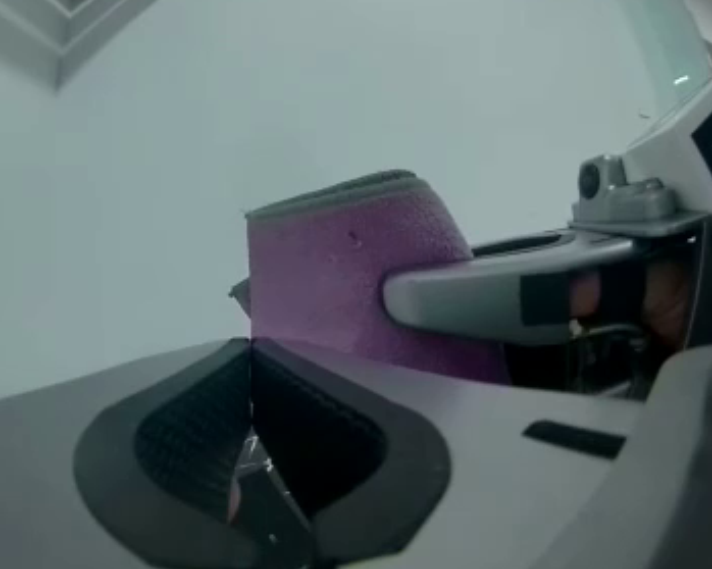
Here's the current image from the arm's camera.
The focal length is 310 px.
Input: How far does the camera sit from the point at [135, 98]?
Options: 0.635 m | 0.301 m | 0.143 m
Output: 0.635 m
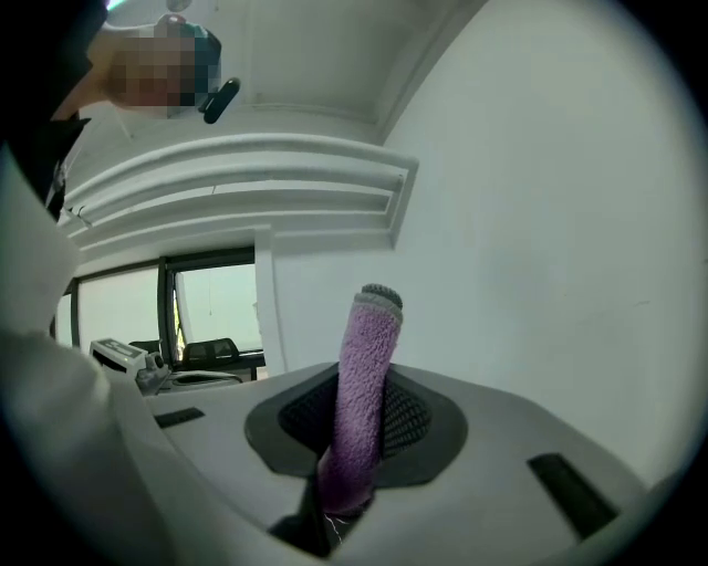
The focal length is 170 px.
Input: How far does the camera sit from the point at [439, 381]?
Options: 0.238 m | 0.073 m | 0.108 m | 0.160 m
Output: 0.073 m
